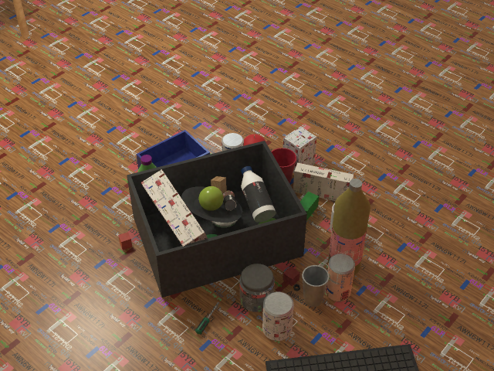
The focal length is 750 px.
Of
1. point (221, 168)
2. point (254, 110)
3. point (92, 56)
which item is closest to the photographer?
point (221, 168)

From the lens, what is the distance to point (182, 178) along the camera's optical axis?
2094mm

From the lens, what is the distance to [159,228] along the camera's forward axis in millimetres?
2112

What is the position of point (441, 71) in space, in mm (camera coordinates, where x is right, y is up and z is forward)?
(681, 399, 2630)

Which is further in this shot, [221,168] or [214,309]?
[221,168]

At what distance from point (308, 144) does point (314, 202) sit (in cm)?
18.7

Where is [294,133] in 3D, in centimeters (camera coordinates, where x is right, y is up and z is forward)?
(14.1, 15.5, 223.0)

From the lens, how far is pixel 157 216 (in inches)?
84.46

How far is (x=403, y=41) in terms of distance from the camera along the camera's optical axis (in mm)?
2759

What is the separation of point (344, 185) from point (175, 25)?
1.076 m

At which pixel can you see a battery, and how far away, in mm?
[229, 200], 1991 mm

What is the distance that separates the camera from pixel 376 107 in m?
2.490

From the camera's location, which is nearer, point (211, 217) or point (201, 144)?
point (211, 217)

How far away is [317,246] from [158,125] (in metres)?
0.700

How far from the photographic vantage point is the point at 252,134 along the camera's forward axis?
229.0cm

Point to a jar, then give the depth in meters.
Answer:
[255, 286], 1.852 meters

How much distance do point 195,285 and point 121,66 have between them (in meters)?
1.020

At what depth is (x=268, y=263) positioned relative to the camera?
6.600 ft

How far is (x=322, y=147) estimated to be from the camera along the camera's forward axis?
235.4cm
